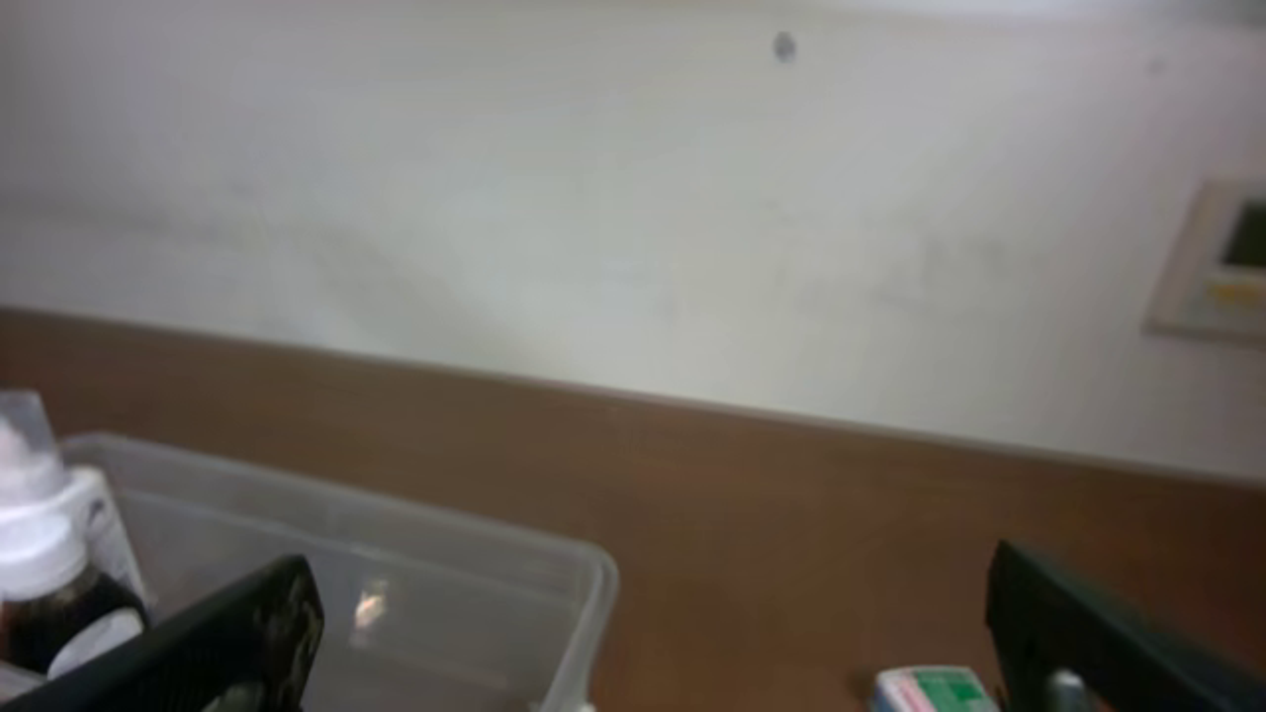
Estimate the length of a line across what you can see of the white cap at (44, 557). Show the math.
Actual size ≈ 3.3 cm
Edges: (44, 515), (44, 594)
Apparent size = 594 - 515 = 79 px
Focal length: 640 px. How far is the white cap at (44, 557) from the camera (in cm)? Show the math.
Distance = focal length × actual size / apparent size = 640 × 3.3 / 79 = 26.7 cm
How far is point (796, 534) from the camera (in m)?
0.480
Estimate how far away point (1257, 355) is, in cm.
56.5
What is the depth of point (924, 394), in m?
0.626
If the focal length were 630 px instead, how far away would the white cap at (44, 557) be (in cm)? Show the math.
Distance = focal length × actual size / apparent size = 630 × 3.3 / 79 = 26.3 cm
